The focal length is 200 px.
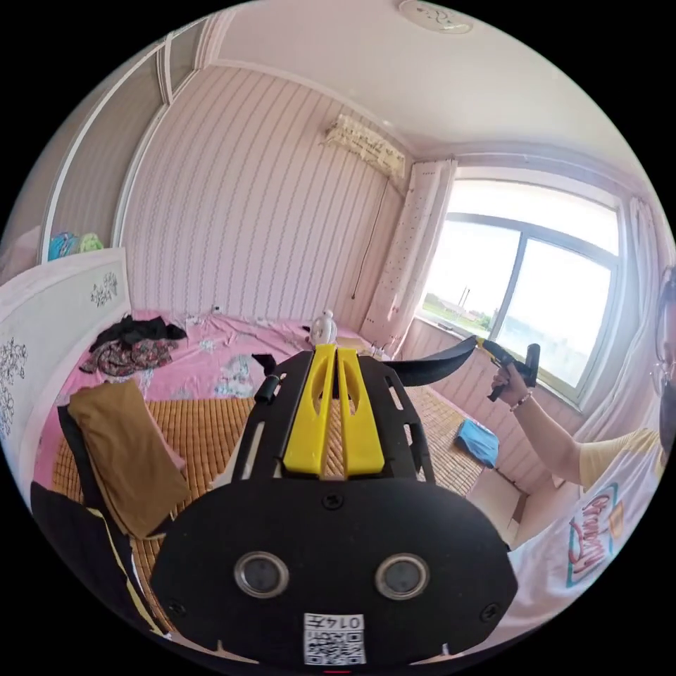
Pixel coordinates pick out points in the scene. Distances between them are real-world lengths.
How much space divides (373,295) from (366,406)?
226.0 cm

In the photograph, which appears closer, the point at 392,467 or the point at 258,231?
the point at 392,467

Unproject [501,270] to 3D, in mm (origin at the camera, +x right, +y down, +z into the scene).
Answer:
(1416, -650, 1333)

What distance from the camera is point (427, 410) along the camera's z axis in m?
0.98

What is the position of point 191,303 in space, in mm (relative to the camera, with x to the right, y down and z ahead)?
(-1111, -308, 1211)

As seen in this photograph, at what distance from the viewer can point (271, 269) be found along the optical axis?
1.49 meters

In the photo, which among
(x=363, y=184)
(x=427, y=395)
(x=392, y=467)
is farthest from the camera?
(x=363, y=184)

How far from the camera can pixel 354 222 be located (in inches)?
66.67

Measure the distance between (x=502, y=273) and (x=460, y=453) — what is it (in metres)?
1.54

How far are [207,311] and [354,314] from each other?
150.9cm

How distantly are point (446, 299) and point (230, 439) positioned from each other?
2.03 m

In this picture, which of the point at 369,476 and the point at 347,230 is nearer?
the point at 369,476

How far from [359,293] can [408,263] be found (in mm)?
625

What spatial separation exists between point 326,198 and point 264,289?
943mm

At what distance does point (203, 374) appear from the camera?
0.75 metres

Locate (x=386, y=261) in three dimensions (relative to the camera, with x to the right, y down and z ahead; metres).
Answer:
(0.520, -0.927, 2.071)

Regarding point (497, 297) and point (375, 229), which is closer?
point (497, 297)

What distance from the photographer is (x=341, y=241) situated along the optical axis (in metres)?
1.73

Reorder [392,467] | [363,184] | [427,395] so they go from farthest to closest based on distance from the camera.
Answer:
[363,184] > [427,395] > [392,467]

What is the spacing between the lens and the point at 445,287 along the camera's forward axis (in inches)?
70.24

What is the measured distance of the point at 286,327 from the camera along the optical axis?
1501 millimetres

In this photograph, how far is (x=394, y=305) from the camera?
200.9 cm

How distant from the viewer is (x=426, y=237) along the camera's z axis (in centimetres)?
170.4
